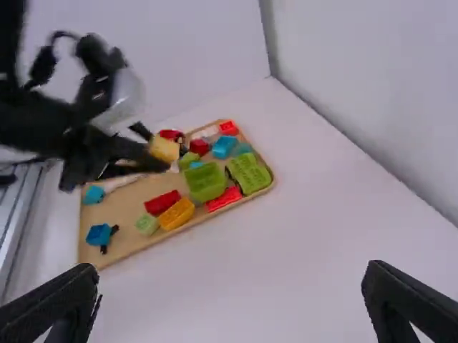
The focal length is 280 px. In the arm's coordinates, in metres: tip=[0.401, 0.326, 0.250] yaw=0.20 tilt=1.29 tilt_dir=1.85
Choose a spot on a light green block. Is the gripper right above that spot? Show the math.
Light green block: at (147, 224)
Going straight down, the gripper lands: below the picture
Error right in the picture ~ -0.214 m
Error up in the picture ~ 0.249 m
Picture right, in the arm's axes = (cos(yaw), sin(yaw)) = (cos(0.20), sin(0.20)) = (0.980, 0.199)
Picture up, in the arm's axes = (-sin(yaw), cos(yaw)) = (-0.199, 0.980)
Move = error right * picture right + error up * picture up = -0.214 * (0.980, 0.199) + 0.249 * (-0.199, 0.980) = (-0.259, 0.201) m
Goal = tip + move = (0.401, 0.326) + (-0.259, 0.201) = (0.142, 0.527) m
Distance to move = sqrt((-0.259)**2 + 0.201**2) = 0.328 m
Lined up (within 0.02 m)? 0.328 >= 0.02, so no
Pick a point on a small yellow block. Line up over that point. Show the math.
Small yellow block: at (180, 212)
Going straight down, the gripper lands: below the picture
Error right in the picture ~ -0.157 m
Error up in the picture ~ 0.268 m
Picture right, in the arm's axes = (cos(yaw), sin(yaw)) = (cos(0.20), sin(0.20)) = (0.980, 0.199)
Picture up, in the arm's axes = (-sin(yaw), cos(yaw)) = (-0.199, 0.980)
Move = error right * picture right + error up * picture up = -0.157 * (0.980, 0.199) + 0.268 * (-0.199, 0.980) = (-0.207, 0.231) m
Goal = tip + move = (0.401, 0.326) + (-0.207, 0.231) = (0.194, 0.557) m
Distance to move = sqrt((-0.207)**2 + 0.231**2) = 0.310 m
Lined up to begin with (within 0.02 m)? 0.310 >= 0.02, so no
